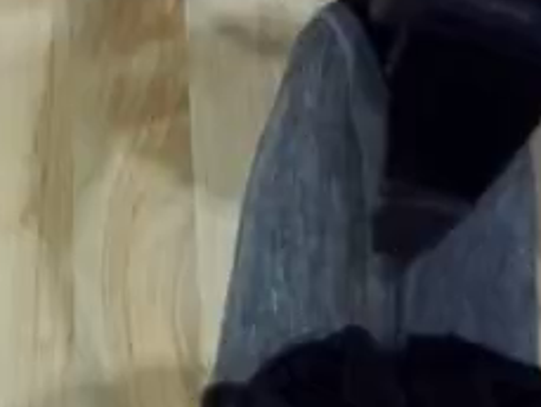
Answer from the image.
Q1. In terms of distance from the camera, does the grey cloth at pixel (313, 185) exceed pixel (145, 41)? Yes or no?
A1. no

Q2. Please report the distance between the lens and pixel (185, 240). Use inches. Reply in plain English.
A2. The estimated depth of pixel (185, 240) from the camera is 12.0 inches.

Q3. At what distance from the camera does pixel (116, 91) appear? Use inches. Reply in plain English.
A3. Along the camera's viewing axis, pixel (116, 91) is 12.9 inches out.

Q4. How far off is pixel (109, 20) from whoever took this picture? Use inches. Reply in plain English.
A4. The distance between the lens and pixel (109, 20) is 13.3 inches.

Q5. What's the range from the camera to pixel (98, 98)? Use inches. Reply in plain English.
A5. Pixel (98, 98) is at a depth of 12.9 inches.

